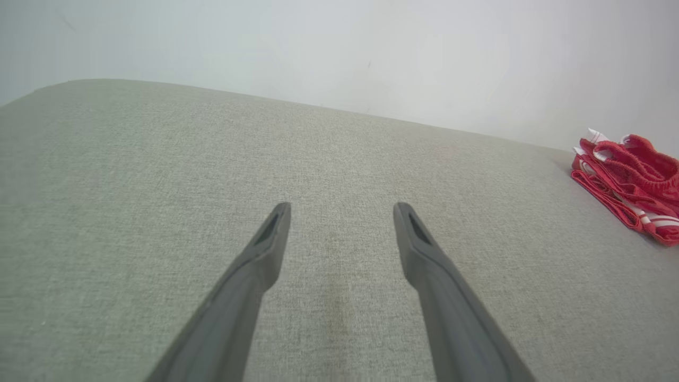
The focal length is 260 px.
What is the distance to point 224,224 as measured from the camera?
0.560 ft

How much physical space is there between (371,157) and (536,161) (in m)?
0.292

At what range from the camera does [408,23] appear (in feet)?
1.562

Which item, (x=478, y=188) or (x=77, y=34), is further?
(x=77, y=34)

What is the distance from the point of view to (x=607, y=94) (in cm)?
62.5

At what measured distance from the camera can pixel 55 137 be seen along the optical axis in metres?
0.209

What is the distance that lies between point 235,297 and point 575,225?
1.130 feet

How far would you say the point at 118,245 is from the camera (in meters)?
0.147

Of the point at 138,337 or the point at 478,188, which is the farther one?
the point at 478,188

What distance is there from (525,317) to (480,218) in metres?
0.086

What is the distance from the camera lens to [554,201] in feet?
0.957

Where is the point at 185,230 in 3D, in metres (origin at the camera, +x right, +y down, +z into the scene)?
(-0.096, 0.030, 0.162)

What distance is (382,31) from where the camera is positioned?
47.9 cm

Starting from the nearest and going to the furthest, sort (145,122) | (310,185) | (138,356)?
(138,356) < (310,185) < (145,122)

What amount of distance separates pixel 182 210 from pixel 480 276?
0.707ft

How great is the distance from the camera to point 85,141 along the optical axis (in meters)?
0.208

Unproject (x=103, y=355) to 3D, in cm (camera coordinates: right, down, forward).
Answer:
(-10.7, 7.9, 11.1)

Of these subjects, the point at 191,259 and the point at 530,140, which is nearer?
the point at 191,259

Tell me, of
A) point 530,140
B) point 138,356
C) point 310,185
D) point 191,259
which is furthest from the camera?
point 530,140

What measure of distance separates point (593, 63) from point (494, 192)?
0.597m

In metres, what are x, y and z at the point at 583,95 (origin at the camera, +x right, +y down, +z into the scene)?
(0.620, -0.220, 0.618)

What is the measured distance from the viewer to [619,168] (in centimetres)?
32.5

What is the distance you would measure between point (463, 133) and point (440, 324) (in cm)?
42.3
